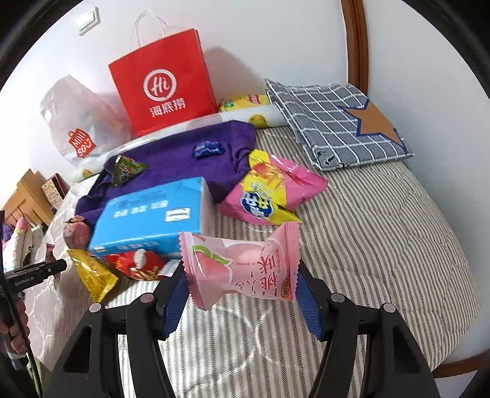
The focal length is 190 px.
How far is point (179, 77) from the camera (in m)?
0.33
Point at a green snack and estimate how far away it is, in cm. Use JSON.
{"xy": [126, 167], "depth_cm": 32.6}
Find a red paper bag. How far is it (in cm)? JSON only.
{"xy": [162, 82], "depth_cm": 33.2}
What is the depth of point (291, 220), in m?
0.20
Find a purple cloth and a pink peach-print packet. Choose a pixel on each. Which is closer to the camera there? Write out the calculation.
Purple cloth: at (169, 159), depth ≈ 36.8 cm
Pink peach-print packet: at (218, 265), depth ≈ 9.5 cm
Depths: 9.5 < 36.8
Answer: pink peach-print packet
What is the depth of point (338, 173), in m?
0.27
